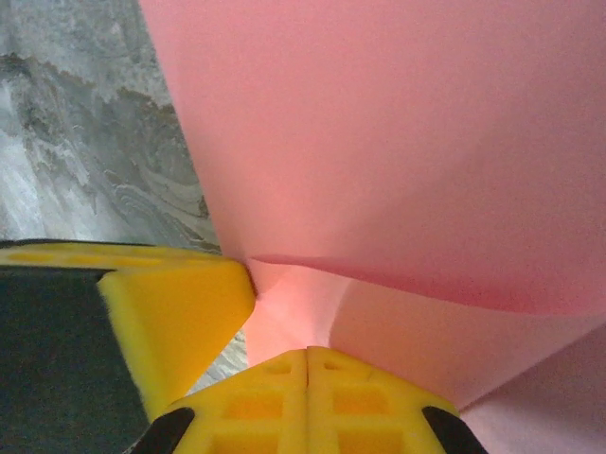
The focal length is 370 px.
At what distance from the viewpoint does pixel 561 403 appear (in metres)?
0.059

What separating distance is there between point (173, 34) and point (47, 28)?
88 millimetres

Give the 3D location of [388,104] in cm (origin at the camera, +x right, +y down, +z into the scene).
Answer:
(1.4, -2.0, 6.1)

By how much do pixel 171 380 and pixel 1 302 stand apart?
3.7 centimetres

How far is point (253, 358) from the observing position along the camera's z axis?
0.123 meters

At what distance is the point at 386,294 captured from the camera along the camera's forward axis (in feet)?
0.247

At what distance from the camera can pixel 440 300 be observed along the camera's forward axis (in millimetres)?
67

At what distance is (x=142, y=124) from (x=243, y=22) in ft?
0.195

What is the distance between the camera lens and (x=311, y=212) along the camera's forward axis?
0.267ft

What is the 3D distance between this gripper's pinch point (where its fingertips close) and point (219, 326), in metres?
0.025

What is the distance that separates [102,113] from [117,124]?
1.1cm

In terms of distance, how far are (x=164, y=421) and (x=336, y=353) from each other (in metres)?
0.040

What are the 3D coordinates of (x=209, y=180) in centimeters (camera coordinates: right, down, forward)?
(-2.7, -1.3, 10.4)

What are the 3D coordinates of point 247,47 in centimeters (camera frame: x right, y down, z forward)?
(-1.2, -3.8, 7.7)

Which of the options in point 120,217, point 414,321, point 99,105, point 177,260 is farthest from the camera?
point 120,217

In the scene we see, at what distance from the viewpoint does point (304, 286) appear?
0.302ft

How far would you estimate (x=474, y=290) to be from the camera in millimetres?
62

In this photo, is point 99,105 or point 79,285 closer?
point 79,285

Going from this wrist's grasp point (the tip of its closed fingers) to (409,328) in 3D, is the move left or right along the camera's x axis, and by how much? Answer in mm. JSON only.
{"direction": "right", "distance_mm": 20}

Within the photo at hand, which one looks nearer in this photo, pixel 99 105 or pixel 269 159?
pixel 269 159

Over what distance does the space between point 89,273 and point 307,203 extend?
0.047m

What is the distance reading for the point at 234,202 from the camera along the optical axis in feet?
0.327

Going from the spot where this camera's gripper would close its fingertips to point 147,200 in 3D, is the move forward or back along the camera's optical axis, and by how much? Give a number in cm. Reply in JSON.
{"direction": "forward", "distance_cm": 4.2}

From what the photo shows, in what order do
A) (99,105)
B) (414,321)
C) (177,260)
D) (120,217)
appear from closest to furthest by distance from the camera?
1. (414,321)
2. (177,260)
3. (99,105)
4. (120,217)

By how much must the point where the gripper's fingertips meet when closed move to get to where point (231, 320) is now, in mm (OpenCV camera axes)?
(-20, -11, 4)

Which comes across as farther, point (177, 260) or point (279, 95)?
point (177, 260)

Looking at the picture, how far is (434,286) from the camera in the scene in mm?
67
